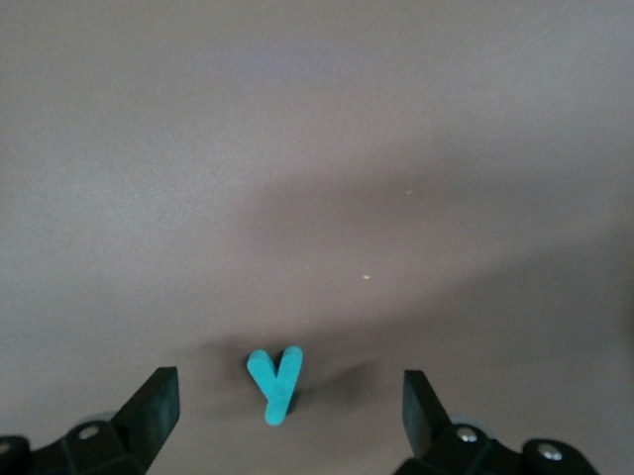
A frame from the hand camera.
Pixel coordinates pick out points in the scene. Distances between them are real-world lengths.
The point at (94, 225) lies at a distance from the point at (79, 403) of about eighty-four millimetres.
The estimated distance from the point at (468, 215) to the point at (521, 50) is sixty-eight millimetres.
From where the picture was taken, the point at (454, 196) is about one hundred fifty-nine millimetres away.
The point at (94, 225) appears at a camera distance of one hundred sixty-four millimetres.
